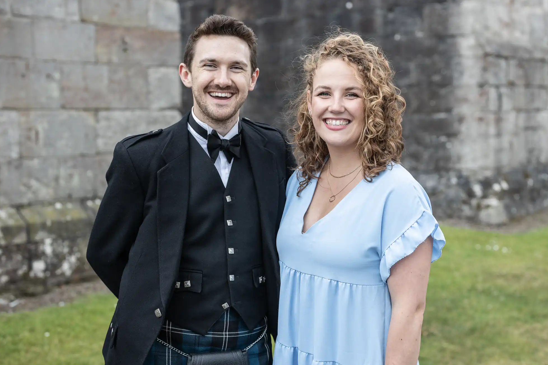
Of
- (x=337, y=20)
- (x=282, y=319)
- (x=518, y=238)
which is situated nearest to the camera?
(x=282, y=319)

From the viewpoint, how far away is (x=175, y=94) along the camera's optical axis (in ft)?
20.7

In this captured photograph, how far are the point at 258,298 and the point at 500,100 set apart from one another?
23.5 feet

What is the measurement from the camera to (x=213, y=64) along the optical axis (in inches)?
98.9

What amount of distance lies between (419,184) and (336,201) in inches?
12.9

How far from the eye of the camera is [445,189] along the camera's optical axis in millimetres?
8706

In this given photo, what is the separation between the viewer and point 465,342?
447 centimetres

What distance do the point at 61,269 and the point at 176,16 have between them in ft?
9.25

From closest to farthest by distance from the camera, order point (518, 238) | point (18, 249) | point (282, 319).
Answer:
1. point (282, 319)
2. point (18, 249)
3. point (518, 238)

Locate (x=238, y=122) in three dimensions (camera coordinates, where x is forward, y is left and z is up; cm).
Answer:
(270, 16, 27)

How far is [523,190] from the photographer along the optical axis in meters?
8.98

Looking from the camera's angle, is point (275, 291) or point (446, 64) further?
point (446, 64)

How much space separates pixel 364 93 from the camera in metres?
2.31

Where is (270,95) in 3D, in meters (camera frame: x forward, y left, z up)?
(10.47, 0.06, 1.52)

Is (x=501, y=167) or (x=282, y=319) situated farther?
(x=501, y=167)

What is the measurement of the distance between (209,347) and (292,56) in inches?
313

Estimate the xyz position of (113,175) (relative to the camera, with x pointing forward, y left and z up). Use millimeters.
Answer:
(2464, 659, 28)

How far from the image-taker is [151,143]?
99.0 inches

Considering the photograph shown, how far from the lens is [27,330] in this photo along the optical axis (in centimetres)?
445

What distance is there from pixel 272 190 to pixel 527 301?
145 inches

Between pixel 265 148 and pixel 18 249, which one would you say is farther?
pixel 18 249

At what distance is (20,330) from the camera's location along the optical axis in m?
4.44

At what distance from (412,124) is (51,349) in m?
6.28
